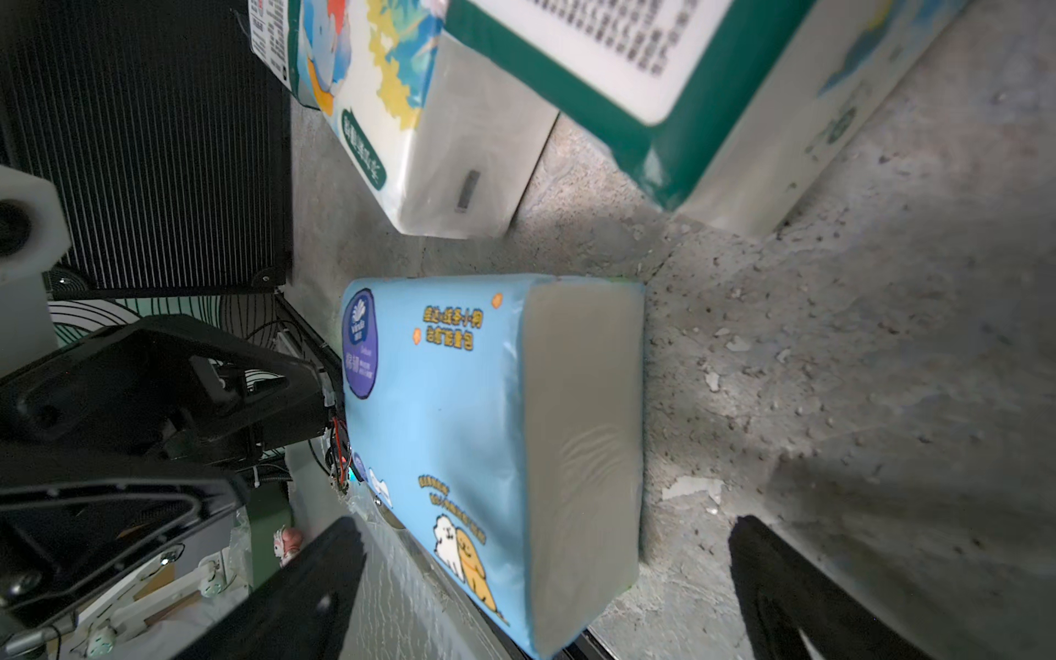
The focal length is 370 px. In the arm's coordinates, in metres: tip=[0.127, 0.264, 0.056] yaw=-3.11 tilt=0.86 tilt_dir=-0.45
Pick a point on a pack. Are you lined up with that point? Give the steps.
Pack: at (486, 434)
Spot straight below the gripper: (567, 519)
Offset right in the picture ~ -0.017 m
Offset up in the picture ~ 0.022 m
Picture right, in the arm's axes = (cos(yaw), sin(yaw)) = (cos(-3.11), sin(-3.11)) = (-1.000, -0.032)
Picture up, in the arm's axes = (-sin(yaw), cos(yaw)) = (0.032, -1.000)
Move = offset right * picture right + offset up * picture up = -0.017 * (-1.000, -0.032) + 0.022 * (0.032, -1.000) = (0.018, -0.021) m
New position = tip + move = (0.127, 0.264) + (0.018, -0.021) = (0.145, 0.243) m
Length of the move = sqrt(0.018**2 + (-0.021)**2) = 0.028 m
Lined up (within 0.02 m)? 0.028 >= 0.02, so no
